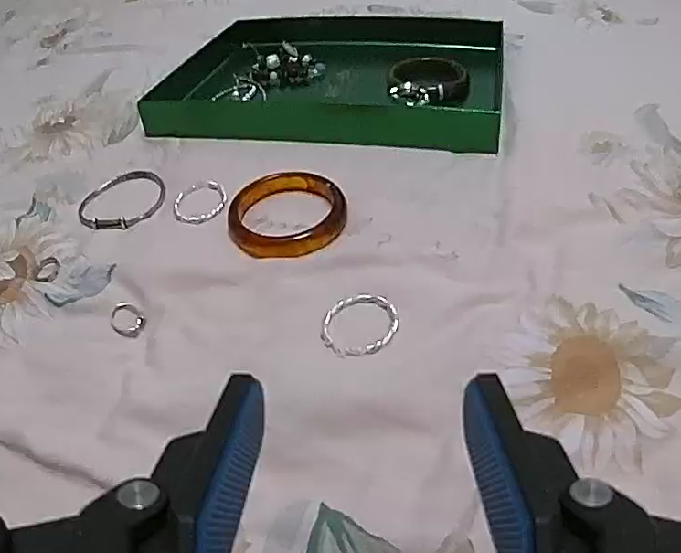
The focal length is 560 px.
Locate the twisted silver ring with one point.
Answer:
[360, 324]

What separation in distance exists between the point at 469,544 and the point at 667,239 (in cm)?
22.4

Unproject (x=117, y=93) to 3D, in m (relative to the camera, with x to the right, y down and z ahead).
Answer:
(-0.235, -0.187, 0.533)

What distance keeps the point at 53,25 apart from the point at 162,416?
2.783ft

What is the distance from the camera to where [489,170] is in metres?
0.375

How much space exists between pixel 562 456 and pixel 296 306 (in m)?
0.224

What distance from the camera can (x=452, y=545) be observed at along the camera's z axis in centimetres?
20.1

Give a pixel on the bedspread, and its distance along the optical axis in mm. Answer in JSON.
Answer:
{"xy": [555, 190], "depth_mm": 352}

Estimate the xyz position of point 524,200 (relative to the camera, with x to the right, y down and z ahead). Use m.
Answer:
(0.118, -0.048, 0.347)

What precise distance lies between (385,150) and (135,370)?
0.774 ft

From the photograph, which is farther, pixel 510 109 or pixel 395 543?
pixel 510 109

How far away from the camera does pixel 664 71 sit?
1.578 feet

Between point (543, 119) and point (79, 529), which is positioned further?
point (543, 119)

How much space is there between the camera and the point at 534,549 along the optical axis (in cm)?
6.8

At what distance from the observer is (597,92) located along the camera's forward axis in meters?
0.449

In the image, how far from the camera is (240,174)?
1.321ft

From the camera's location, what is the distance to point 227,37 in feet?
1.873

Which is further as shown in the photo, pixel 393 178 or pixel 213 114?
pixel 213 114

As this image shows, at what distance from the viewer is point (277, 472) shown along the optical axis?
234 millimetres

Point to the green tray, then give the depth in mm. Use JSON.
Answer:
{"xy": [316, 131], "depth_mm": 415}
